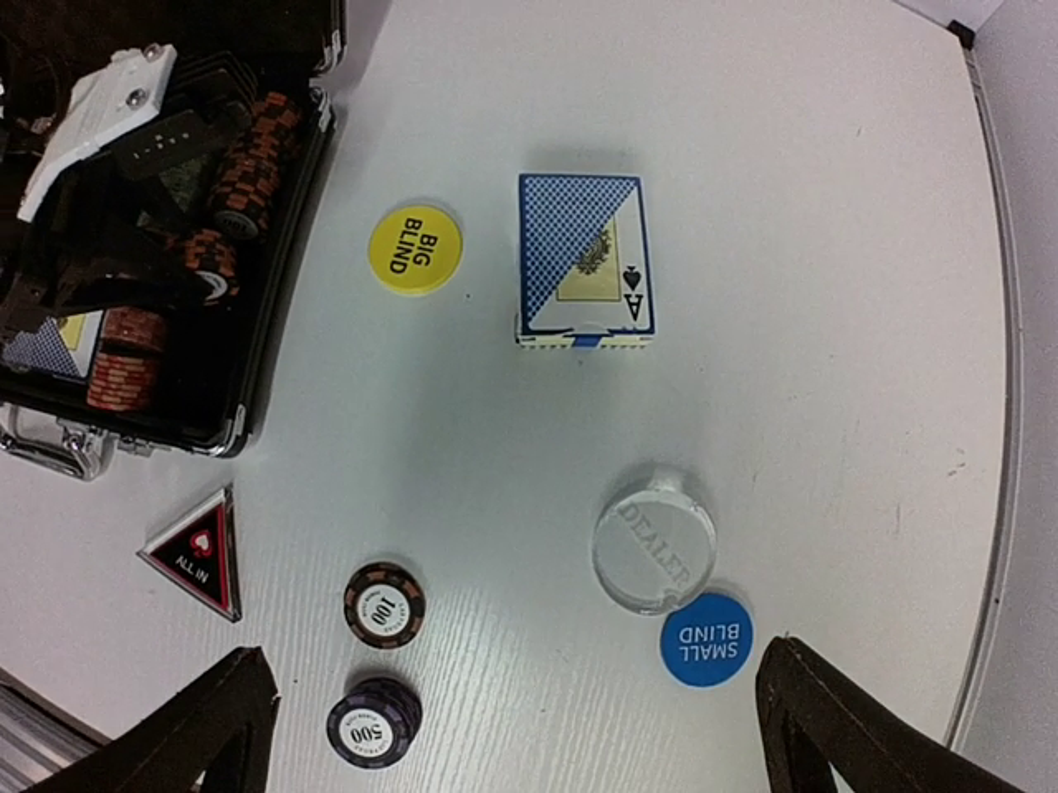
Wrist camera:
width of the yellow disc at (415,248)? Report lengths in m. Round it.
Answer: 0.05m
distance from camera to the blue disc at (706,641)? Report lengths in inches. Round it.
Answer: 10in
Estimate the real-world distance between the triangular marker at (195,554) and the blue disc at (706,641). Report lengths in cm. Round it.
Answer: 27cm
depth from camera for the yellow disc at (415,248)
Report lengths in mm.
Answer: 290mm
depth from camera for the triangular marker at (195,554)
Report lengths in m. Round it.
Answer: 0.26m
